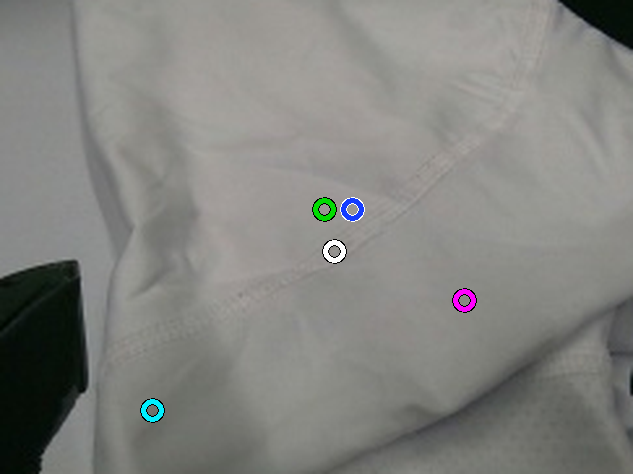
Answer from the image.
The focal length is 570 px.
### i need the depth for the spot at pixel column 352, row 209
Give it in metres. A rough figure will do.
approximately 0.16 meters

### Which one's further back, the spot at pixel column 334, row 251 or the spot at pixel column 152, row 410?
the spot at pixel column 334, row 251

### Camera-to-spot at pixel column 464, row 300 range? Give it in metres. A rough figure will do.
approximately 0.14 meters

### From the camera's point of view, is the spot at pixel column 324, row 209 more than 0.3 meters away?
no

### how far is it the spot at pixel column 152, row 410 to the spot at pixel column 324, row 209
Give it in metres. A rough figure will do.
approximately 0.07 meters

